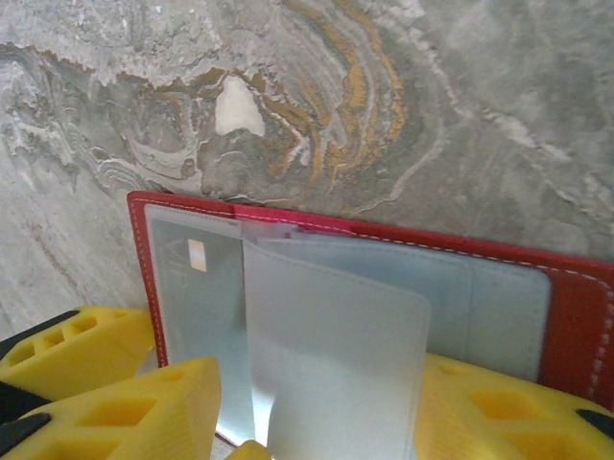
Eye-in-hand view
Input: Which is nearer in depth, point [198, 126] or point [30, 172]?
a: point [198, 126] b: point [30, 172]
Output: a
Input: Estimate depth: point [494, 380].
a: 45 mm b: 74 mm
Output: b
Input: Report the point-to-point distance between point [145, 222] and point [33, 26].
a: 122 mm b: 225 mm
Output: a
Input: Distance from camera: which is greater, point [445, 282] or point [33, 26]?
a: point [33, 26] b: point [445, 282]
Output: a
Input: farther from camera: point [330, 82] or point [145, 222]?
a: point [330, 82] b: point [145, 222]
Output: b
